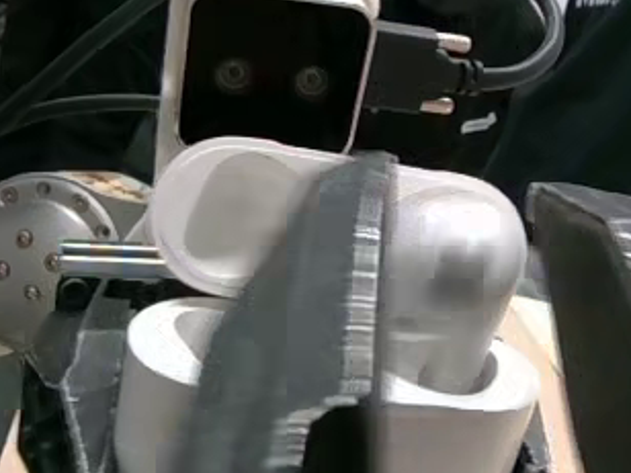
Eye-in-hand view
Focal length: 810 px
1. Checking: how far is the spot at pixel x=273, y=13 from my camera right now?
around 16.9 cm
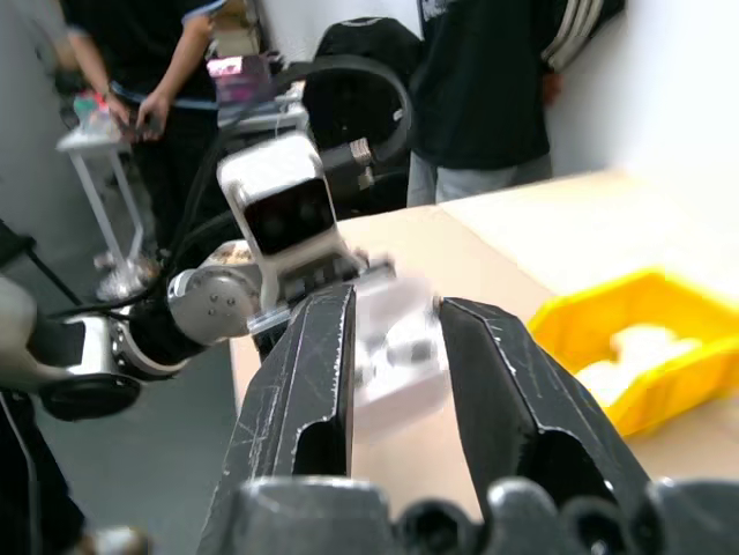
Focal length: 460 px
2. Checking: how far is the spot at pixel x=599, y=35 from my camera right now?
around 89.8 cm
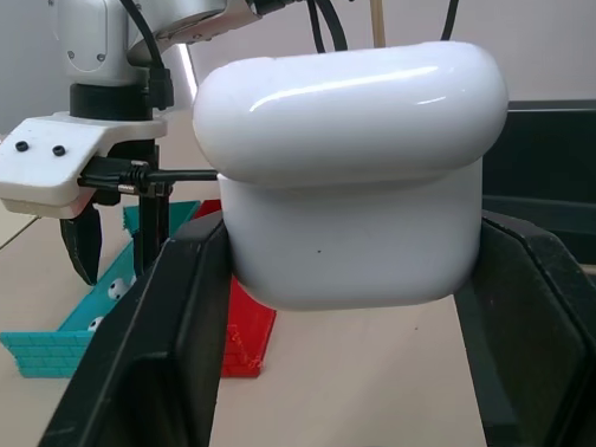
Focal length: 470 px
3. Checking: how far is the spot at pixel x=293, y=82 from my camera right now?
around 7.1 cm
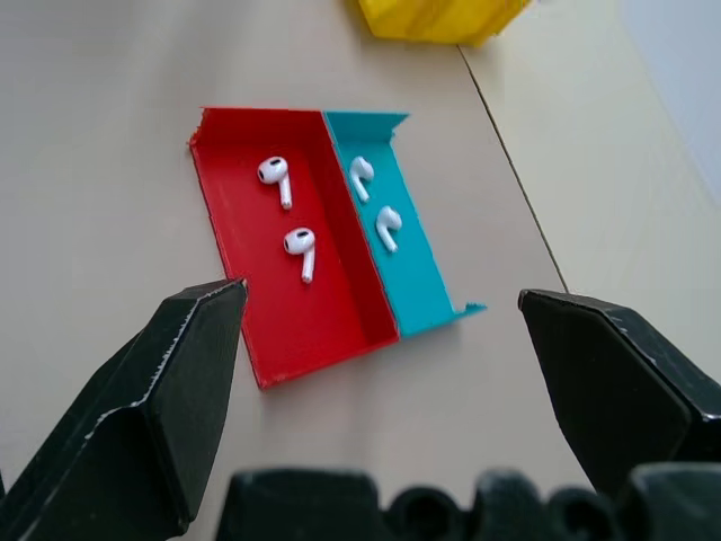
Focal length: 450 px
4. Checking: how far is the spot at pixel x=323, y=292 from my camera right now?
around 26.4 cm
